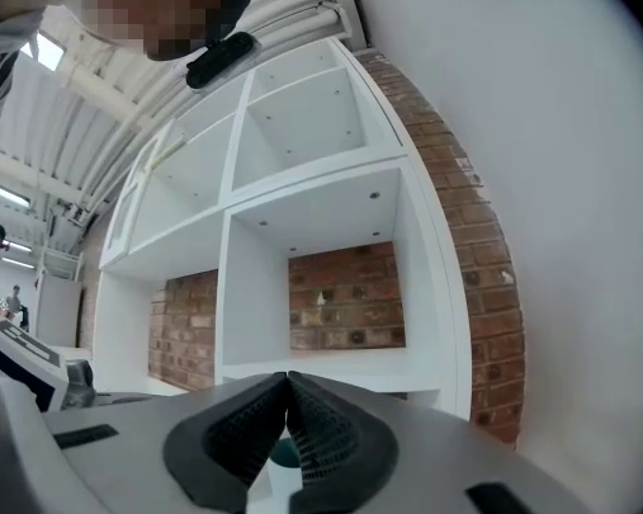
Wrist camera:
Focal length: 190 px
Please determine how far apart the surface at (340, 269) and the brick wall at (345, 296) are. 3.2 inches
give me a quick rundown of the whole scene A wide-angle view over a dark two-jaw gripper facing a white open cubby unit against exposed brick. There's a plain pale wall on the right and a white industrial-style ceiling with pipes and strip lights on the left. A person's head, with the face blurred out, is at the top edge, and someone else is visible far off on the left.
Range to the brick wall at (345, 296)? 21.5 inches
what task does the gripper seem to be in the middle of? Possibly placing or picking something at a shelf
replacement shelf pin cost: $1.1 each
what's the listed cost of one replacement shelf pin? It's listed at $1.1 each.
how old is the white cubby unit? Can't tell its age from a photo.
